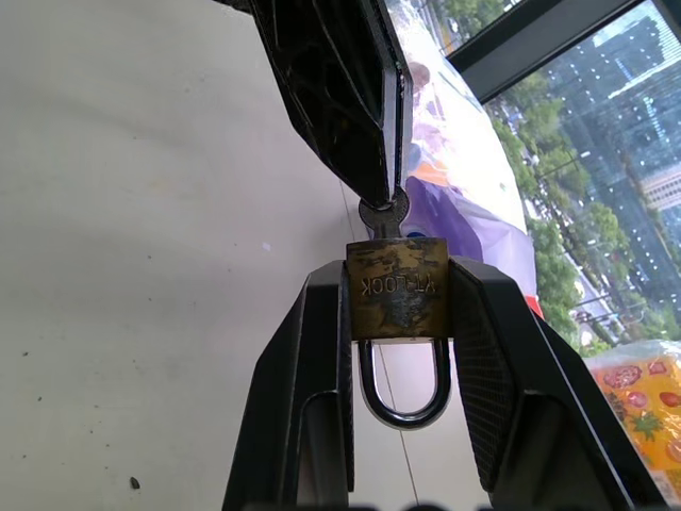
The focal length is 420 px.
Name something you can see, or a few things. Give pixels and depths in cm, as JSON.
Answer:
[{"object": "padlock", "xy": [396, 287], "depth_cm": 9.4}, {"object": "key", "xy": [383, 215], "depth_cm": 10.6}]

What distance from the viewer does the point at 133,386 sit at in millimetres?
185

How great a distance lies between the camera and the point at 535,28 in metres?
0.84

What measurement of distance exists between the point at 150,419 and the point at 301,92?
15.9 centimetres

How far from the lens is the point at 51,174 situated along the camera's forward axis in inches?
7.89

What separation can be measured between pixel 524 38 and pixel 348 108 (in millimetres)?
938

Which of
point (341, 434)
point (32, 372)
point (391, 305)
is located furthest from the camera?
point (32, 372)

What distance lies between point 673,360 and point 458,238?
0.657 feet

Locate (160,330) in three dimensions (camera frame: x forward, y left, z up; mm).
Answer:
(207, 86, -38)

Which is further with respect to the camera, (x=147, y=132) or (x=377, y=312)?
(x=147, y=132)

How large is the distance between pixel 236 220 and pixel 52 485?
17.3 centimetres

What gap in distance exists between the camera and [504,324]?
6.8 centimetres

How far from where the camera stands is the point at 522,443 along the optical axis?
6.2cm

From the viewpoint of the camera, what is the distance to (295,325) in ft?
0.24

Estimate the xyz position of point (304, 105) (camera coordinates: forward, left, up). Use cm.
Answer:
(10.1, 0.7, 3.6)

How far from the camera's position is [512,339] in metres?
0.07

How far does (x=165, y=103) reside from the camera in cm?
27.8

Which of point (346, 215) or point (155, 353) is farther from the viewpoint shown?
point (346, 215)
